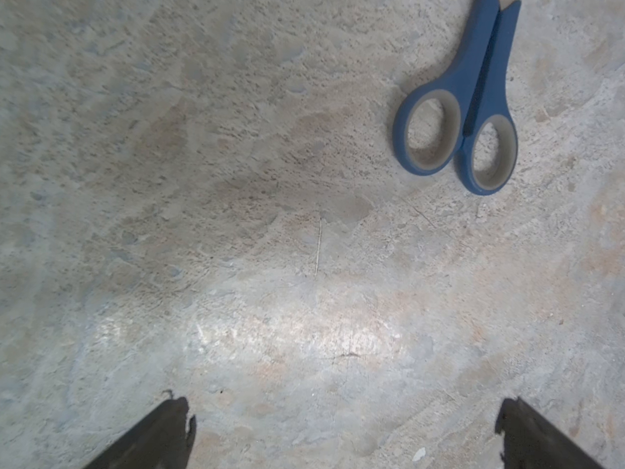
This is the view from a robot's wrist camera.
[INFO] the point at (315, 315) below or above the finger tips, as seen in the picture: above
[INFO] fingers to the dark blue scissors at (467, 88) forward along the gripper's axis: 87mm
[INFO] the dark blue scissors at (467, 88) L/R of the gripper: right
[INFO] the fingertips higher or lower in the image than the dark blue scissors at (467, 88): lower
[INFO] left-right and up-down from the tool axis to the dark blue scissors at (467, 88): 51mm to the right; 71mm up
